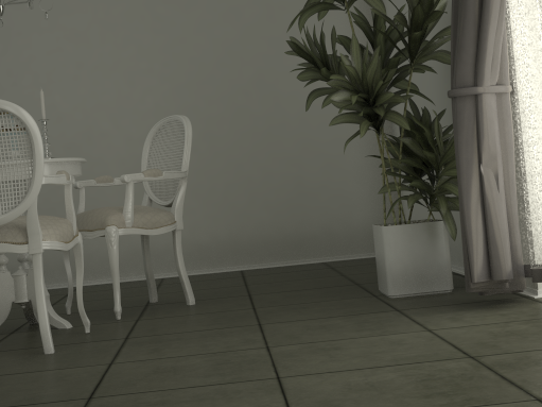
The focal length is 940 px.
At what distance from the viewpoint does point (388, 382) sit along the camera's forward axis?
9.03 ft

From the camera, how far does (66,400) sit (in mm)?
2935

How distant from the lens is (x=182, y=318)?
4.63 m

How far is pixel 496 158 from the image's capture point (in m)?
3.99

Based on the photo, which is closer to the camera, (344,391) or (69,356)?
(344,391)

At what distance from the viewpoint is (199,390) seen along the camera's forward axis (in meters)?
2.89

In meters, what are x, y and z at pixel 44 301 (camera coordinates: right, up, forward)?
(-0.94, -0.40, 3.92)

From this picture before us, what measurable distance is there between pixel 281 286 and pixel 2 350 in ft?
6.52

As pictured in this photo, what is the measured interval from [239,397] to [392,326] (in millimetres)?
1175

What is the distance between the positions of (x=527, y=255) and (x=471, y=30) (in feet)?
3.40

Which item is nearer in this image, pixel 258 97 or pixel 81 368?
pixel 81 368

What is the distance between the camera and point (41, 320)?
3910 millimetres

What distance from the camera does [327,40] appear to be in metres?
7.14

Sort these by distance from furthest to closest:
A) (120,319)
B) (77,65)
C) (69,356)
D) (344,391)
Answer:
(77,65), (120,319), (69,356), (344,391)

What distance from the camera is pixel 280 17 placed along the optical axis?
7.12m

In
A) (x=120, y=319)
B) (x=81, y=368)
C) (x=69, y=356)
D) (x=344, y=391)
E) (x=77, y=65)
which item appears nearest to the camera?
(x=344, y=391)

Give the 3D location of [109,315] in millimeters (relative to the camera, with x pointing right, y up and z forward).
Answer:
(-859, -591, 5045)

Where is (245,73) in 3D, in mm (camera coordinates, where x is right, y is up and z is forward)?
(-195, 989, 7109)

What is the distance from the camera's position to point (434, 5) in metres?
4.42

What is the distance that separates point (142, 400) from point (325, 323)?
1.33 m

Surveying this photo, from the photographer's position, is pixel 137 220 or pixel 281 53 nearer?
pixel 137 220

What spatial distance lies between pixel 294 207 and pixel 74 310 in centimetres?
224

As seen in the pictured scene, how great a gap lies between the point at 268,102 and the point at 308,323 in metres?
3.33
